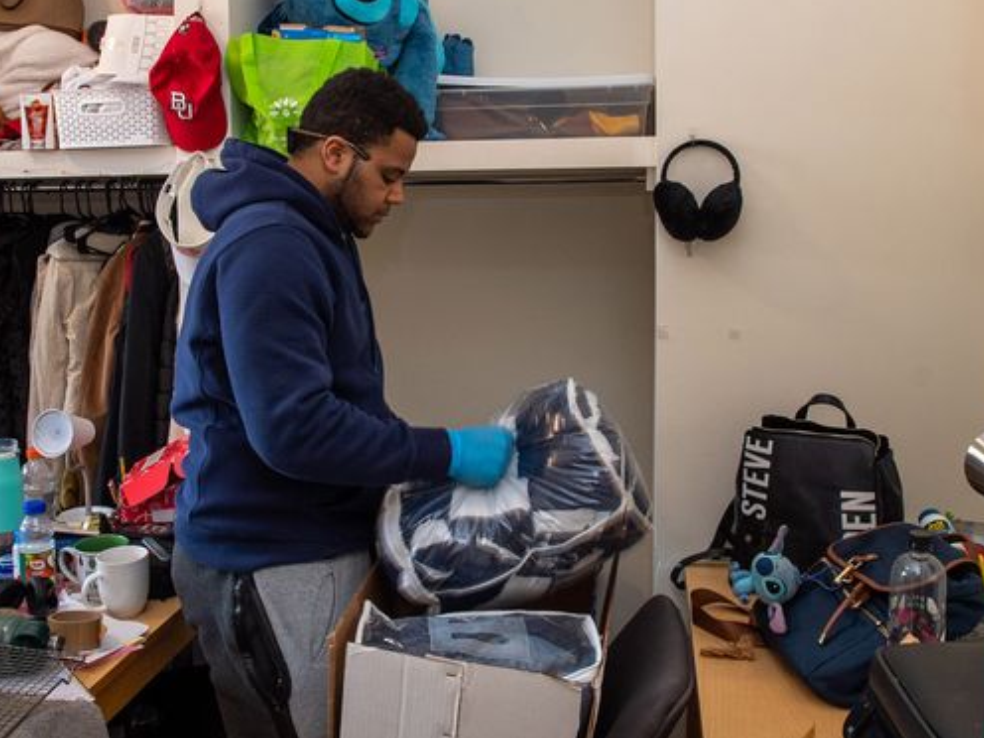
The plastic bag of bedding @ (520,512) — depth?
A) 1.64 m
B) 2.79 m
A
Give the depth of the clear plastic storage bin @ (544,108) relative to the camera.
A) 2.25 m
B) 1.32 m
A
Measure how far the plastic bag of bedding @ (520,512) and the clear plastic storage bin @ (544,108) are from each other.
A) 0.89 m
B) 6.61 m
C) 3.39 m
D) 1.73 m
A
